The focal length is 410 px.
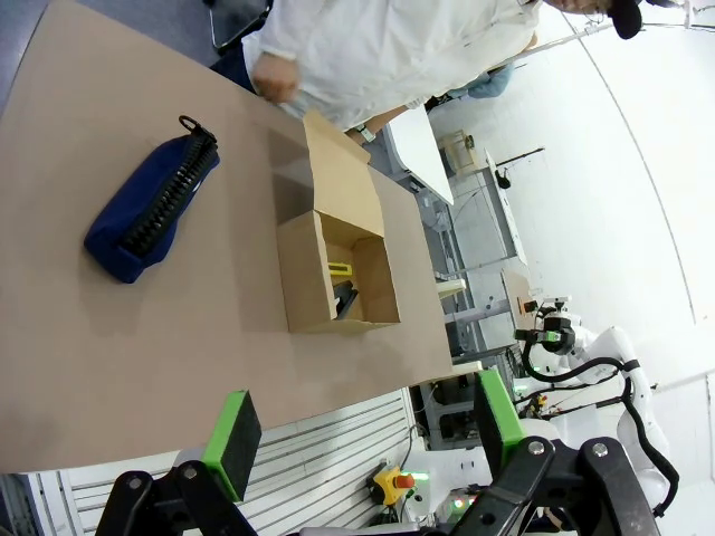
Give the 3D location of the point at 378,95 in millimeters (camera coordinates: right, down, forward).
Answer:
(43, -384, 813)

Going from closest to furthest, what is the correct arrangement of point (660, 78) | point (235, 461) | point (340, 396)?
point (235, 461), point (340, 396), point (660, 78)

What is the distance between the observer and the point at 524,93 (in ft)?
14.051

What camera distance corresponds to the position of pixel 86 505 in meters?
0.381

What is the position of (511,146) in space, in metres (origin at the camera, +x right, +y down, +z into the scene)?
(1.795, -1.491, 4.358)

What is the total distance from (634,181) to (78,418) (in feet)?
15.424

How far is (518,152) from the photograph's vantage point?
4.303 metres

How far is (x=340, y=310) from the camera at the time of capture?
29.20 inches

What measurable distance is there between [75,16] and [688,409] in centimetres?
491.8

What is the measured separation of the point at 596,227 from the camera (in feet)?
12.366

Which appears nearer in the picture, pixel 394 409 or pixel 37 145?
pixel 37 145

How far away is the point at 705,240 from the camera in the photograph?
305.0 centimetres

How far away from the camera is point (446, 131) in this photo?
4.833 metres

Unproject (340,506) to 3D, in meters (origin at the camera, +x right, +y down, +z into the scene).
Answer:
(-0.040, 0.517, 0.797)

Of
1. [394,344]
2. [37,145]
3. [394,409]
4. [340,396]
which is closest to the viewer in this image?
[37,145]

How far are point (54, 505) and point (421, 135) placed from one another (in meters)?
1.718

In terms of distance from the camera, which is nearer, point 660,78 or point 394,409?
point 394,409

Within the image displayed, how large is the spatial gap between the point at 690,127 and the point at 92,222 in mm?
5066

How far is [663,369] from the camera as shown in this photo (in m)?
3.221

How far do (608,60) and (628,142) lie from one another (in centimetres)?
110.4

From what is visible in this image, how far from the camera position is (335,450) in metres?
0.849

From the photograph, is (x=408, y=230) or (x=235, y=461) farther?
(x=408, y=230)

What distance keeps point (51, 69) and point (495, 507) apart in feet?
1.926
